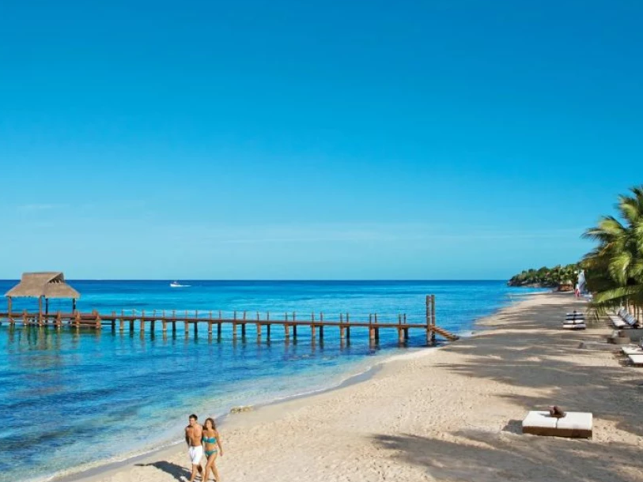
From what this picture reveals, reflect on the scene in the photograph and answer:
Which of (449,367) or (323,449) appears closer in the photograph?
(323,449)

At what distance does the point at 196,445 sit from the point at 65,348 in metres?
32.1

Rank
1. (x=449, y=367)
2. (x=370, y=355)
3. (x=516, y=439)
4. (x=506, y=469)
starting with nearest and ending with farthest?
(x=506, y=469)
(x=516, y=439)
(x=449, y=367)
(x=370, y=355)

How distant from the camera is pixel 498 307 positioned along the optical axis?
259 ft

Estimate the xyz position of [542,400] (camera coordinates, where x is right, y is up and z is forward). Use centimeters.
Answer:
(593, -428, 1693)

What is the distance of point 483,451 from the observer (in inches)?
474

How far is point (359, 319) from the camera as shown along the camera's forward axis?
200 feet

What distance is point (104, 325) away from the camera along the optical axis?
58317 mm

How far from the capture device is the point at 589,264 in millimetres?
35407

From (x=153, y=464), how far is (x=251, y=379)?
13812 mm

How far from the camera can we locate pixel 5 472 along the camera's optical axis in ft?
43.2

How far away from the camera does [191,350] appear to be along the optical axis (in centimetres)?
3886

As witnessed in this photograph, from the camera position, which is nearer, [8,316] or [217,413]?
[217,413]

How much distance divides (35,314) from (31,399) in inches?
1385

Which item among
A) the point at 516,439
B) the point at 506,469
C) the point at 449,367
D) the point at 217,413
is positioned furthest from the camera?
the point at 449,367

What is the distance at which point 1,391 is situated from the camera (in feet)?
77.7

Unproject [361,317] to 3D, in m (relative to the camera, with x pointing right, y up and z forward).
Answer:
(4.07, -7.80, 63.73)

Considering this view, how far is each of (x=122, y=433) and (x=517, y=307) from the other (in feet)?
199

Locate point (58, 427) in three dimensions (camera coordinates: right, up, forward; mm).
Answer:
(-7458, -5297, 17353)

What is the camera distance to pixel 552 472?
10580 mm

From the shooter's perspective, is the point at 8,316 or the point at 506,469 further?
the point at 8,316

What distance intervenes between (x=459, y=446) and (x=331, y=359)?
21.3 m

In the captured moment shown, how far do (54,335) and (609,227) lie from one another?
132 ft
